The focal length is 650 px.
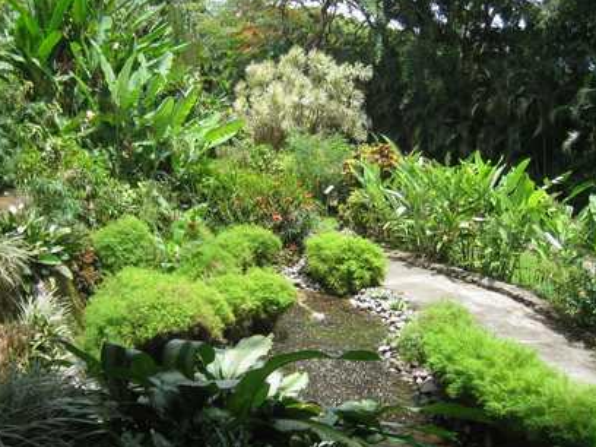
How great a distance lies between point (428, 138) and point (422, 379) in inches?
450

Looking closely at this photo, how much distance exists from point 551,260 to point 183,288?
512cm

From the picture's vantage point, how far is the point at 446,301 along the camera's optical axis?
23.5 feet

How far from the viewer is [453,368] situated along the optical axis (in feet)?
17.7

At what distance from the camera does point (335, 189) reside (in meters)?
12.7

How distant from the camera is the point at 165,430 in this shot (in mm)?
2801

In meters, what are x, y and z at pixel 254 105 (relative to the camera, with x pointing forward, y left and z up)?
(14.61, 0.98, 2.67)

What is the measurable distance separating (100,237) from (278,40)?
14.5 metres

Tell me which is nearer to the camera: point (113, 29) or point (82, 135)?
point (82, 135)

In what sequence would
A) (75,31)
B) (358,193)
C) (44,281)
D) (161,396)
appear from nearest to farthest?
1. (161,396)
2. (44,281)
3. (75,31)
4. (358,193)

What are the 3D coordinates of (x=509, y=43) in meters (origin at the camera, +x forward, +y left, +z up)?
(15.72, -4.96, 4.26)

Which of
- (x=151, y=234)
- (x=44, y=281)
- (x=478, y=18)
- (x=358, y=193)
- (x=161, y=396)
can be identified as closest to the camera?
(x=161, y=396)

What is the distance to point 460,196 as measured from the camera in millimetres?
10094

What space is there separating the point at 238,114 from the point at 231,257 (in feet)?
25.2

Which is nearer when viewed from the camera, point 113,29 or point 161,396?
point 161,396

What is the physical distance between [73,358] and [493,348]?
356cm

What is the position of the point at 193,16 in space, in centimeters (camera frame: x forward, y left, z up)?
(2069, 339, 670)

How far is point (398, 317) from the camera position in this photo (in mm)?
7960

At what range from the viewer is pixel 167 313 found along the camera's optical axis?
5.50 meters

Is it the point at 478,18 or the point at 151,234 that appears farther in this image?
the point at 478,18

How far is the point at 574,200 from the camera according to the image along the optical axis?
45.7ft

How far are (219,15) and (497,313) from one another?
625 inches

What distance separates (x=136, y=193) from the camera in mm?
8327
